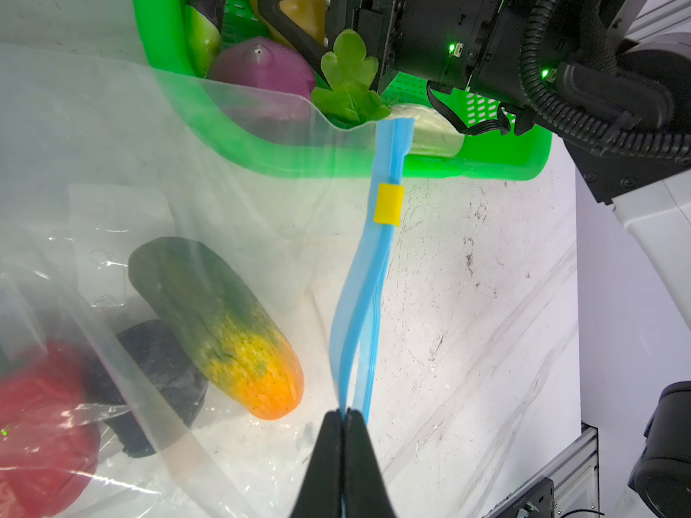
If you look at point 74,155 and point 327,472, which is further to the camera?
point 74,155

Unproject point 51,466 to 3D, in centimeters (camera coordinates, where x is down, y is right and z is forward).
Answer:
(9.6, -14.6, 15.0)

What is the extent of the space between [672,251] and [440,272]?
21.8 centimetres

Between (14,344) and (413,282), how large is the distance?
0.32m

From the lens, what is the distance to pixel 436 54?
18.0 cm

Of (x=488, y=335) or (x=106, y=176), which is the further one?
(x=488, y=335)

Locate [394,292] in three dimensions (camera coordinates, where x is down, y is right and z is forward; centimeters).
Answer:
(3.3, 5.3, 33.0)

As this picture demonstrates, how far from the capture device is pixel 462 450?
0.39m

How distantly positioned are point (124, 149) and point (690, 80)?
0.992 feet

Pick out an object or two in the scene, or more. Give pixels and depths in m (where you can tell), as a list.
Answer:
- zipper [364,281]
- purple onion [261,71]: 0.181 m
- yellow slider [388,204]

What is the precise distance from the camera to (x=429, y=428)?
1.176 feet

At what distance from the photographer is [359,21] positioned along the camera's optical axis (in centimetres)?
17.7

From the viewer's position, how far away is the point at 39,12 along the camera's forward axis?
0.18 meters

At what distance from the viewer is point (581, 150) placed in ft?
0.55

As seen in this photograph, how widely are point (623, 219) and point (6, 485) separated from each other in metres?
0.33

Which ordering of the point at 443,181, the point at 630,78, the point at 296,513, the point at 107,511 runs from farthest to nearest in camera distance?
the point at 443,181
the point at 107,511
the point at 630,78
the point at 296,513

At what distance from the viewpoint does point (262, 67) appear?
18.1 cm

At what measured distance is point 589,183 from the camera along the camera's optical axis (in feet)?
0.57
